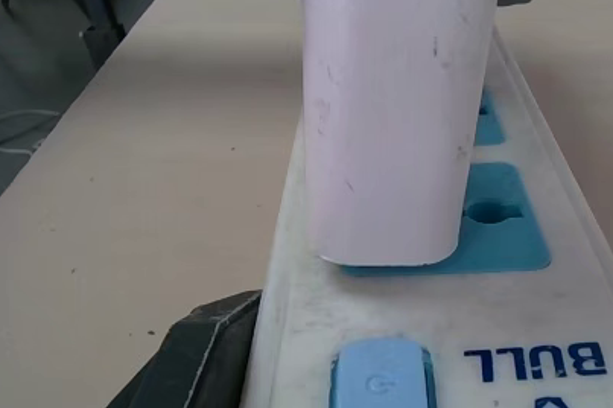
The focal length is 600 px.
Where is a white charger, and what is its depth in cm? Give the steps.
Location: (400, 73)
Endpoints: (303, 78), (484, 78)
Apparent size = 484 - 303 = 181 px
Real size ≈ 2.3 cm
Depth = focal length * real size / apparent size = 600 * 2.3 / 181 = 7.6 cm
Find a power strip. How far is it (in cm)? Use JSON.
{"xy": [482, 395], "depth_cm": 7.5}
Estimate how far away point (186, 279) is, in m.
0.157
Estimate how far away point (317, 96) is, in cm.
7.4
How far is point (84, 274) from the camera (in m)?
0.160
